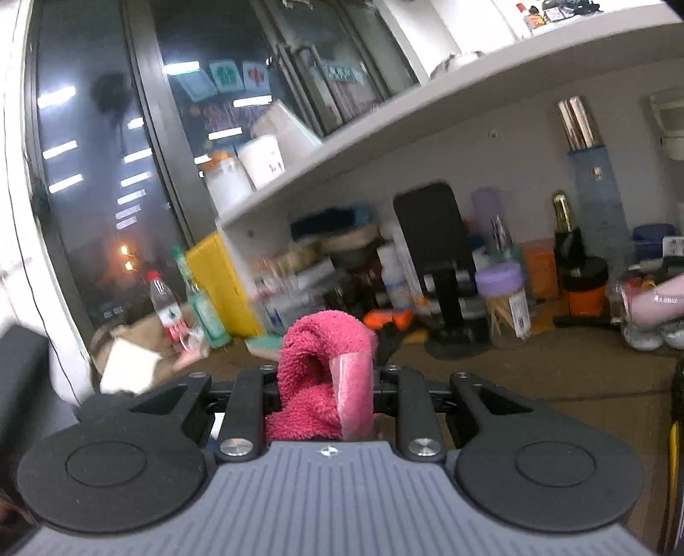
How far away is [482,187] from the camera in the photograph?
0.37 meters

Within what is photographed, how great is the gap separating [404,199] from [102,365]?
2.633 feet

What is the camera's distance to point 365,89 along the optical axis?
1.88 meters

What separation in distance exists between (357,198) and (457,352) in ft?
1.06

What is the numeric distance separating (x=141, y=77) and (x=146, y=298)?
98.5 cm

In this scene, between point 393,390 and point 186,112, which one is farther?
point 186,112

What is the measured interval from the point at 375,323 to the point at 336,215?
0.20 metres

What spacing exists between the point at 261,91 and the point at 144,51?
654 millimetres

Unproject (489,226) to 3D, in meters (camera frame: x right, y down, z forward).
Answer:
(0.189, -0.064, 0.347)

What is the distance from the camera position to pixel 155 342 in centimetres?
74.5

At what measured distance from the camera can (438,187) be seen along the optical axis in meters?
0.28

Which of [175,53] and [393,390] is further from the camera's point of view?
[175,53]

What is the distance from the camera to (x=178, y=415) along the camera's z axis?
0.07m

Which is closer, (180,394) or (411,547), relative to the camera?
(411,547)

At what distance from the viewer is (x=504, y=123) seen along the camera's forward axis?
0.31 m

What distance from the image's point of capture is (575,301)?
0.786 ft

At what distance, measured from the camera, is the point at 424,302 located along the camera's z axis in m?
0.41

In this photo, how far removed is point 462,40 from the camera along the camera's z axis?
212.7 cm

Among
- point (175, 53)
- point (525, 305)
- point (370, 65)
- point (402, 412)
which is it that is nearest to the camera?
point (402, 412)

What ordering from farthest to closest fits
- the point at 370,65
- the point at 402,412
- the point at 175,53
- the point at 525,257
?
the point at 370,65, the point at 175,53, the point at 525,257, the point at 402,412

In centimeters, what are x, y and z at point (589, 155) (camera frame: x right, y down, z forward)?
(25.6, -12.3, 22.1)

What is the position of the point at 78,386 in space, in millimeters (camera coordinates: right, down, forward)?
(-768, 323, 701)

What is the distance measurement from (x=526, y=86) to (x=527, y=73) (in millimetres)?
62
